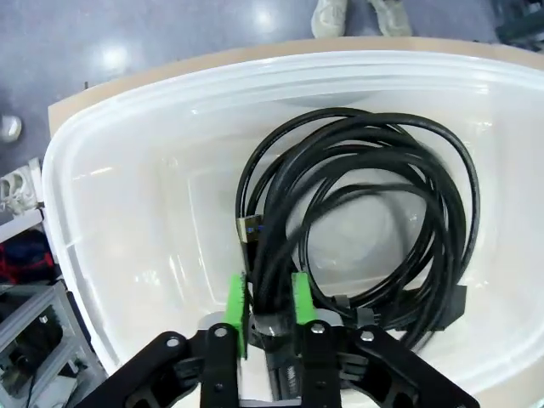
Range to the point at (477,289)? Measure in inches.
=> 9.5 in
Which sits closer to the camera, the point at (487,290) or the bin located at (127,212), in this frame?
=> the bin located at (127,212)
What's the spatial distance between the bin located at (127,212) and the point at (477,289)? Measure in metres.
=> 0.308 m
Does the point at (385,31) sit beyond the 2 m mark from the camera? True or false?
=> false
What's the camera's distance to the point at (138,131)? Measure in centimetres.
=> 16.5 cm
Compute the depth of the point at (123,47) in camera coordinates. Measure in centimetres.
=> 100.4 cm
